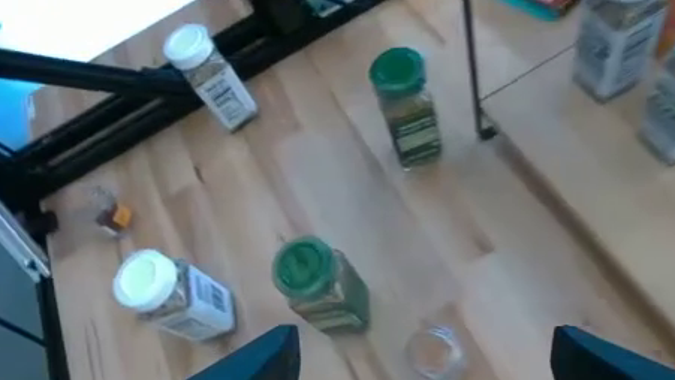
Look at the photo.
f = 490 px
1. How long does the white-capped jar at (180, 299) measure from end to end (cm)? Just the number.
10.8
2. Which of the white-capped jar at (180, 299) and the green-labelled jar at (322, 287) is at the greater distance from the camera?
white-capped jar
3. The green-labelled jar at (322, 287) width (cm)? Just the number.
5.3
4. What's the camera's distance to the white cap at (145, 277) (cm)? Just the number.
35.7
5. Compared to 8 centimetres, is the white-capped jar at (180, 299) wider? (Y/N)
N.
